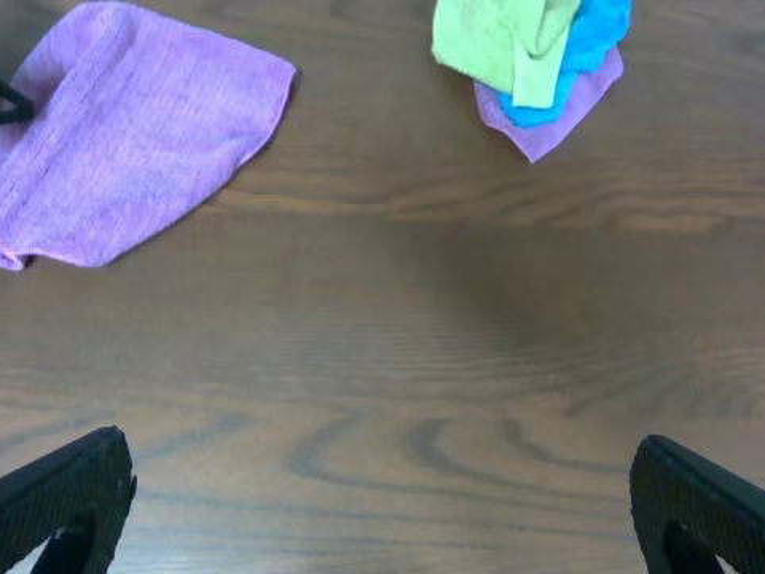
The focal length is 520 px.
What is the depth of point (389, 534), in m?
0.384
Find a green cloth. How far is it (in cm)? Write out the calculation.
Pixel: (499, 37)
Opposite edges: (434, 54), (563, 54)
Size in the image = 563 - 434 = 129 px
True size ≈ 12.7 cm
Depth = focal length × true size / size in the image = 520 × 12.7 / 129 = 51.2 cm
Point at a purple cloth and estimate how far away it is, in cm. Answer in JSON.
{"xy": [534, 141], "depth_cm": 51.5}
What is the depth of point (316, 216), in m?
0.473
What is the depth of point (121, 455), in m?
0.094
